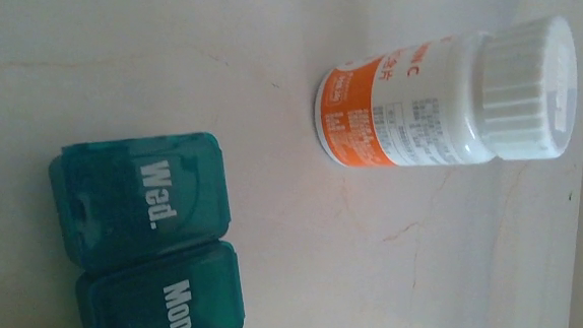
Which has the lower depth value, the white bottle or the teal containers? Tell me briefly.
Looks like the teal containers.
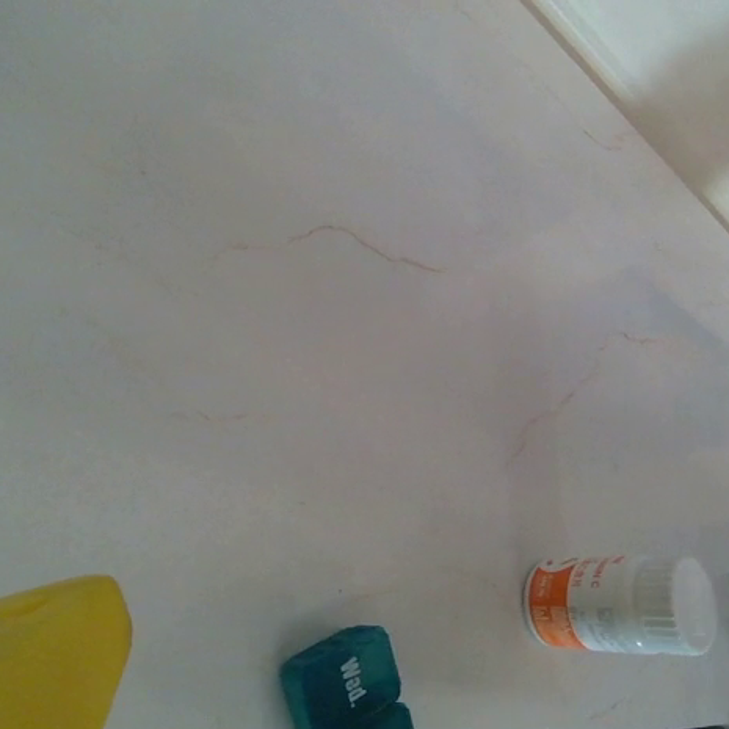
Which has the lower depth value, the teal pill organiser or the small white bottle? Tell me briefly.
Looks like the teal pill organiser.
